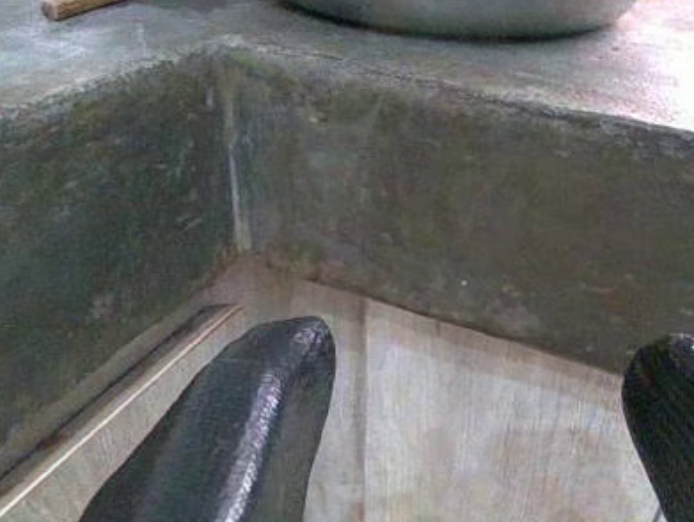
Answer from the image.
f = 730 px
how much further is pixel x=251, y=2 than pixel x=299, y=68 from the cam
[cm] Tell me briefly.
Looks like 5.6 centimetres.

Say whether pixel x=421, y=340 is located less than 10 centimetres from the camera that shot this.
no

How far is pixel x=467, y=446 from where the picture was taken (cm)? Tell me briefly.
29.1 centimetres, roughly.

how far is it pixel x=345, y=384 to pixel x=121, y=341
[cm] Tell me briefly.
roughly 11.0 centimetres

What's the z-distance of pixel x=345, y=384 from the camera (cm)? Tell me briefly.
Roughly 30.4 centimetres.

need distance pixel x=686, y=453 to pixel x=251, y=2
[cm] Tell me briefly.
Around 23.4 centimetres, point to point.

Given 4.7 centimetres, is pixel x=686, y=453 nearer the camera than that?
no

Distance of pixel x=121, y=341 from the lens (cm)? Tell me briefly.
Maybe 22.1 centimetres.

